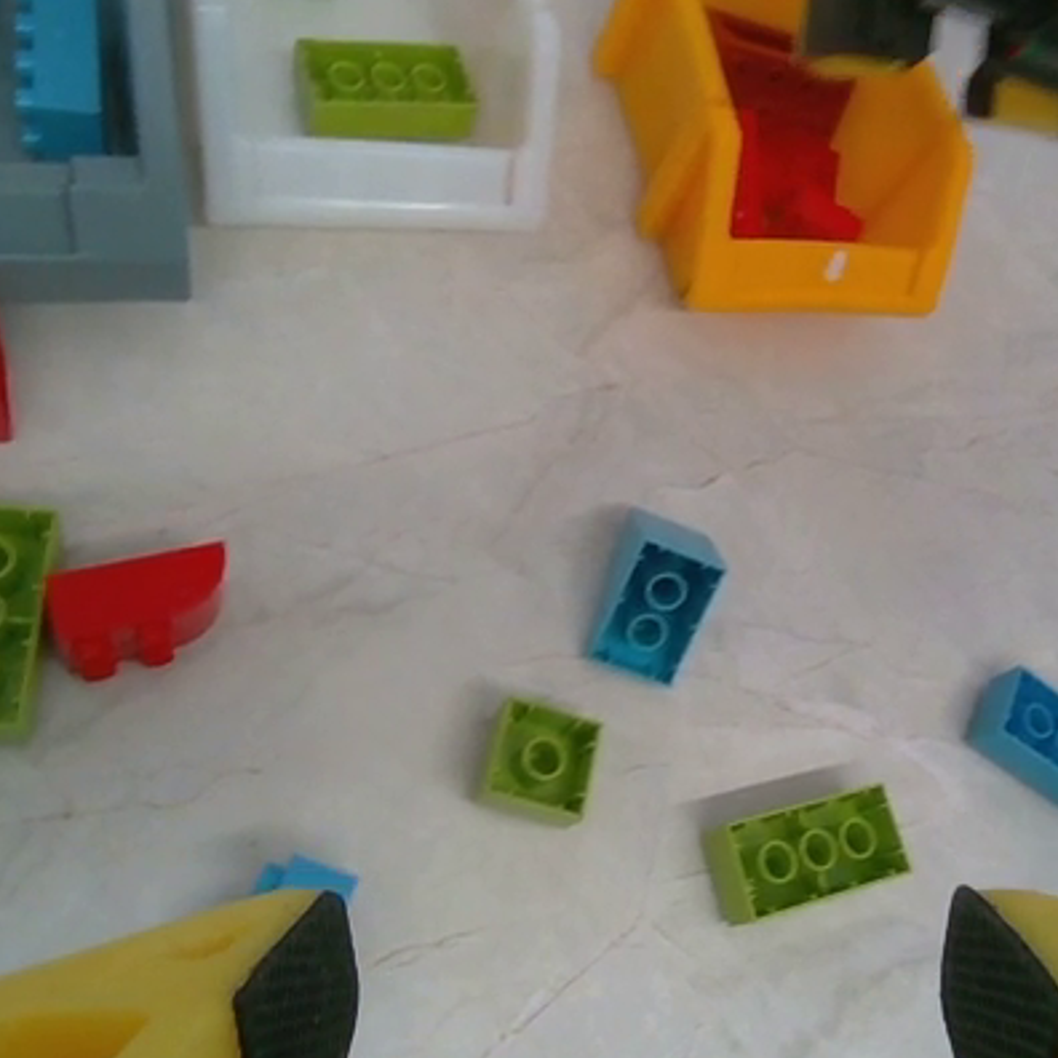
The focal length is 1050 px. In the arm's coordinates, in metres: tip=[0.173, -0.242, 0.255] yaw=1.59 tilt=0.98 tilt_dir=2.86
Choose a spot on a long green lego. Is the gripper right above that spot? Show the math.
Long green lego: pixel (778, 861)
Going straight down, the gripper lands at: (307, 1034)
Offset right in the picture ≈ 0.142 m
Offset up in the picture ≈ 0.052 m
Picture right, in the arm's axes = (cos(yaw), sin(yaw)) = (cos(1.59), sin(1.59)) = (-0.019, 1.000)
Picture up, in the arm's axes = (-sin(yaw), cos(yaw)) = (-1.000, -0.019)
Move = offset right · picture right + offset up · picture up = 0.142 · (-0.019, 1.000) + 0.052 · (-1.000, -0.019) = (-0.055, 0.141) m
Goal = tip + move = (0.173, -0.242) + (-0.055, 0.141) = (0.118, -0.101) m
Distance to move = √((-0.055)² + 0.141²) = 0.151 m
Lined up (within 0.02 m)? 0.151 ≥ 0.02, so no
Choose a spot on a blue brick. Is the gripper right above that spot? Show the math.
Blue brick: pixel (1027, 728)
Going straight down, the gripper lands at: (307, 1034)
Offset right in the picture ≈ 0.246 m
Offset up in the picture ≈ 0.105 m
Picture right, in the arm's axes = (cos(yaw), sin(yaw)) = (cos(1.59), sin(1.59)) = (-0.019, 1.000)
Picture up, in the arm's axes = (-sin(yaw), cos(yaw)) = (-1.000, -0.019)
Move = offset right · picture right + offset up · picture up = 0.246 · (-0.019, 1.000) + 0.105 · (-1.000, -0.019) = (-0.110, 0.244) m
Goal = tip + move = (0.173, -0.242) + (-0.110, 0.244) = (0.063, 0.002) m
Distance to move = √((-0.110)² + 0.244²) = 0.268 m
Lined up (within 0.02 m)? 0.268 ≥ 0.02, so no
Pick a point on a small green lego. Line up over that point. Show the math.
Small green lego: pixel (546, 746)
Going straight down, the gripper lands at: (307, 1034)
Offset right in the picture ≈ 0.060 m
Offset up in the picture ≈ 0.082 m
Picture right, in the arm's axes = (cos(yaw), sin(yaw)) = (cos(1.59), sin(1.59)) = (-0.019, 1.000)
Picture up, in the arm's axes = (-sin(yaw), cos(yaw)) = (-1.000, -0.019)
Move = offset right · picture right + offset up · picture up = 0.060 · (-0.019, 1.000) + 0.082 · (-1.000, -0.019) = (-0.083, 0.058) m
Goal = tip + move = (0.173, -0.242) + (-0.083, 0.058) = (0.090, -0.184) m
Distance to move = √((-0.083)² + 0.058²) = 0.101 m
Lined up already (within 0.02 m)? 0.101 ≥ 0.02, so no
